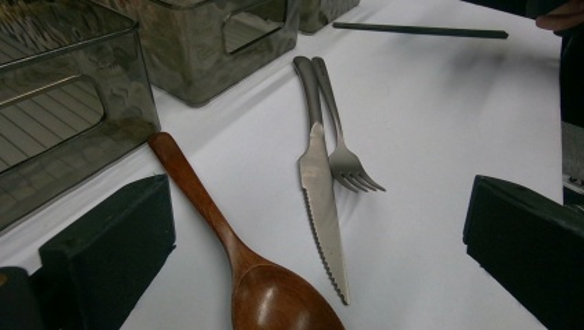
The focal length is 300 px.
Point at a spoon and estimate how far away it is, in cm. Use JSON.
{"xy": [276, 303], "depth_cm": 13.1}
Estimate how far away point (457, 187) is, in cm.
21.1
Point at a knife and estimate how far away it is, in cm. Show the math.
Pixel: (313, 161)
Endpoints: (301, 183), (331, 179)
Apparent size = √((331 - 301)² + (183 - 179)²) = 30 px
Actual size ≈ 2.0 cm
Distance from the camera = focal length · actual size / apparent size = 300 · 2.0 / 30 = 20.0 cm
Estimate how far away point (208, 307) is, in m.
0.14
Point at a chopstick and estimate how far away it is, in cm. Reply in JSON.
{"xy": [400, 29], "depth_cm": 38.1}
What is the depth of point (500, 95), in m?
0.30
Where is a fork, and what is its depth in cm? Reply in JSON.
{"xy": [347, 169], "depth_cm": 20.5}
